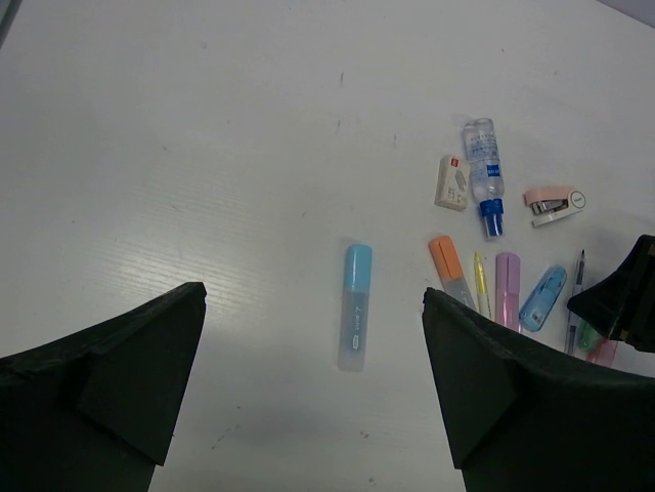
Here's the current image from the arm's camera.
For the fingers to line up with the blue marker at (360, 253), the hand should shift 3.6 cm to the right.
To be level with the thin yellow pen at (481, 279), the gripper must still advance 16.5 cm.
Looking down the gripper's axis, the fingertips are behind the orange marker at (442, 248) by 17.7 cm.
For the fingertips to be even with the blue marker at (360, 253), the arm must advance 15.6 cm.
